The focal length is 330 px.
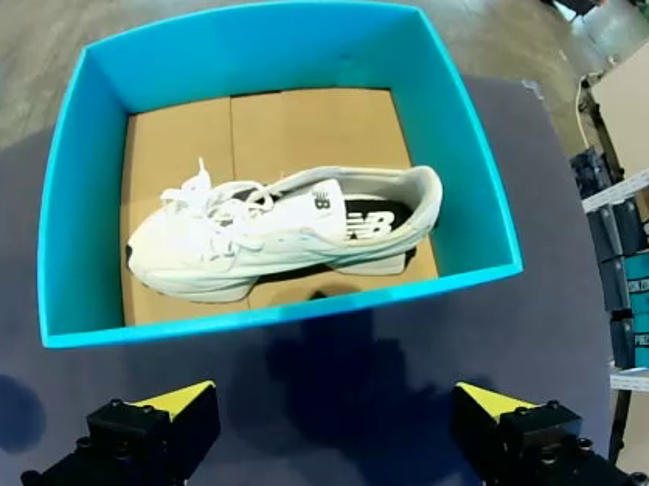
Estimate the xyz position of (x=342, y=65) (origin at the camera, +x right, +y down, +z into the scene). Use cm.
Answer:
(2.0, -21.8, 36.0)

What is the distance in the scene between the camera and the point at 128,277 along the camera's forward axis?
313 mm

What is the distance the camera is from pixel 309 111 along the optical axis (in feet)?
1.26

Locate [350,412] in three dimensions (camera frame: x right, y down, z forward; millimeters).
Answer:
(26, 177, 309)

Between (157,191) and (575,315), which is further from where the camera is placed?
(575,315)

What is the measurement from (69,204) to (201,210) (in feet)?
0.43

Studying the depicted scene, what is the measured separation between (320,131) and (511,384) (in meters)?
0.40

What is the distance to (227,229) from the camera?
0.25m

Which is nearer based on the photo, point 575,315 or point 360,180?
point 360,180

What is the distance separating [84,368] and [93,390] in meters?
0.03

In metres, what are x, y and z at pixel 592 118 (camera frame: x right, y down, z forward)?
(1.892, -0.950, 1.633)

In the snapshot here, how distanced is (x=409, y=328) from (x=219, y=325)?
223mm

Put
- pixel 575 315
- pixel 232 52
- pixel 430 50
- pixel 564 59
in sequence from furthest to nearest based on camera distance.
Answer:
1. pixel 564 59
2. pixel 575 315
3. pixel 232 52
4. pixel 430 50

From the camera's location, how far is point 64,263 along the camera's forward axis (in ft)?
0.68

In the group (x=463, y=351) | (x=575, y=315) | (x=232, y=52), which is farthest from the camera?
(x=575, y=315)

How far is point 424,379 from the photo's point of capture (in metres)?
0.33

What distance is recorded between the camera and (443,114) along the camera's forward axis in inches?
11.59

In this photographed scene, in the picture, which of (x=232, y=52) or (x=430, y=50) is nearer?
(x=430, y=50)

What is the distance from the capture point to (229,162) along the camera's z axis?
358 millimetres

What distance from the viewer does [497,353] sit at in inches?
13.49

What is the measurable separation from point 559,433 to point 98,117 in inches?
16.70

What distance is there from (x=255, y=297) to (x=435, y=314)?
7.80 inches

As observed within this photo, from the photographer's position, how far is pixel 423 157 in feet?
1.16
